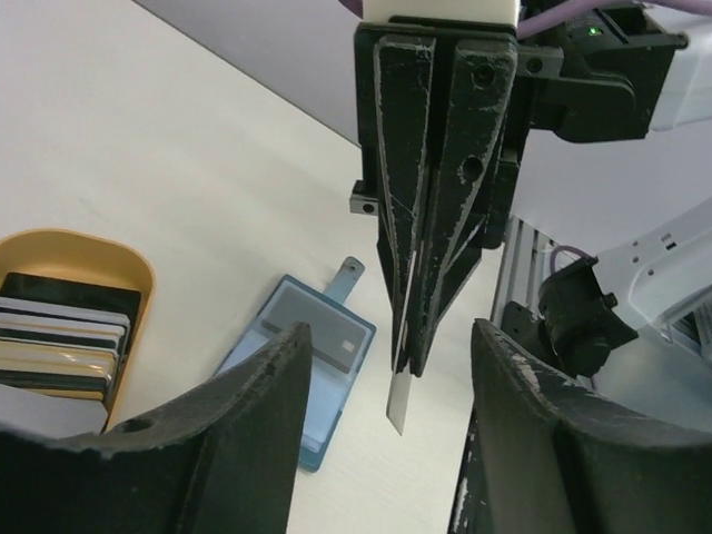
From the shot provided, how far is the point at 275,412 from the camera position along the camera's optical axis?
0.096 meters

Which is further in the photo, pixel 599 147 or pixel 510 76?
pixel 599 147

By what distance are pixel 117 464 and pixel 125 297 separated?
14.42 inches

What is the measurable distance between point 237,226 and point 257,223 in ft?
0.075

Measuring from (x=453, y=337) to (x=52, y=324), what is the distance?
360 mm

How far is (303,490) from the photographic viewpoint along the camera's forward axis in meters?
0.350

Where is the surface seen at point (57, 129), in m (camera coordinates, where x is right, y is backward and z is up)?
(-0.280, -0.473, 0.129)

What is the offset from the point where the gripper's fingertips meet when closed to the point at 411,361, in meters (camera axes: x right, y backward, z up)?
(0.011, -0.034, -0.017)

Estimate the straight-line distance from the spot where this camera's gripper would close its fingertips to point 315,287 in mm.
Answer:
336

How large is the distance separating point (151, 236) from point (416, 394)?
0.912 ft

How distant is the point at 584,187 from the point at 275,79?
49.7 cm

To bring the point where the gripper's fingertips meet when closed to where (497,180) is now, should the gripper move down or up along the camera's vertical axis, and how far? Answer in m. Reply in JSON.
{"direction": "up", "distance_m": 0.057}

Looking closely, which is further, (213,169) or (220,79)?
(220,79)

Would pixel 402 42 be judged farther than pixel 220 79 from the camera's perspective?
No

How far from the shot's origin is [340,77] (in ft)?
2.345

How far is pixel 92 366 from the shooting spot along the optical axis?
312 millimetres

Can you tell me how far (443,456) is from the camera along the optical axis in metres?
0.415

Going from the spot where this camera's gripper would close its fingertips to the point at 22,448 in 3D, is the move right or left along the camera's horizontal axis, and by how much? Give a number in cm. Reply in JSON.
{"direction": "left", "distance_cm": 3.5}

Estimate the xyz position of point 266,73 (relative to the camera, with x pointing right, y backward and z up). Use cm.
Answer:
(-13.6, -75.2, 29.7)

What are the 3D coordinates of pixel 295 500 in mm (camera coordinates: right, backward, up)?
(-43, -344, -166)

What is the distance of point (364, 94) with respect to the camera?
192 millimetres

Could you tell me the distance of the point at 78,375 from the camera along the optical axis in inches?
12.04

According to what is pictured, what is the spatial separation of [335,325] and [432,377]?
110mm

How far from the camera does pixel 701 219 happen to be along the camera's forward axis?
1.210 ft

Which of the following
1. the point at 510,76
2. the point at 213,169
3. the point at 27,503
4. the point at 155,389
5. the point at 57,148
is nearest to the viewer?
the point at 27,503

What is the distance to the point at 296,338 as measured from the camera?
0.123m

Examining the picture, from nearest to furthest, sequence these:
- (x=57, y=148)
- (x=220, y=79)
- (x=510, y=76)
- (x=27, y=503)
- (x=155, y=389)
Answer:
(x=27, y=503), (x=510, y=76), (x=155, y=389), (x=57, y=148), (x=220, y=79)
